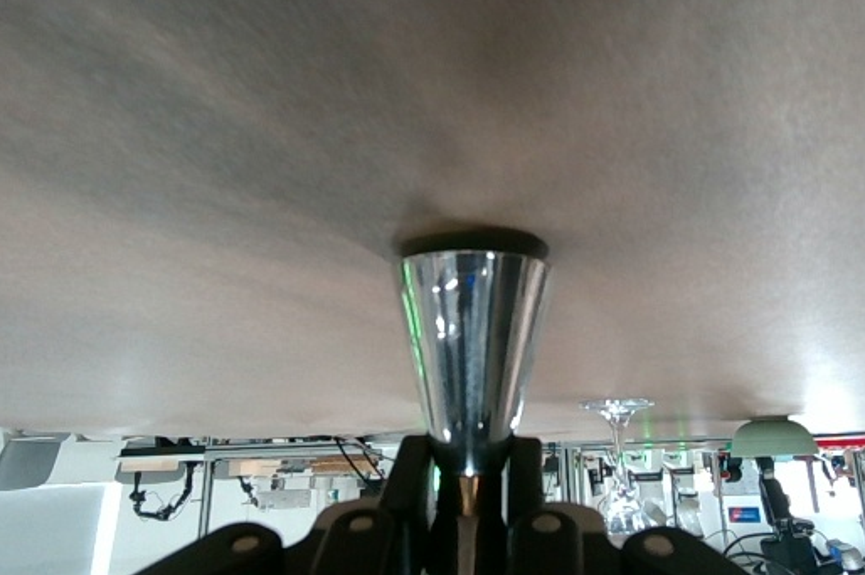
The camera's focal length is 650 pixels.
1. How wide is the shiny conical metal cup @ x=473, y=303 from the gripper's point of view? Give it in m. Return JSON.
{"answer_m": 0.026}
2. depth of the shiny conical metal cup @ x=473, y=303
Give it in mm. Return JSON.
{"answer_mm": 137}
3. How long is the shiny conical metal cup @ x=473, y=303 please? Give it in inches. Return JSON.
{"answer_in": 1.9}
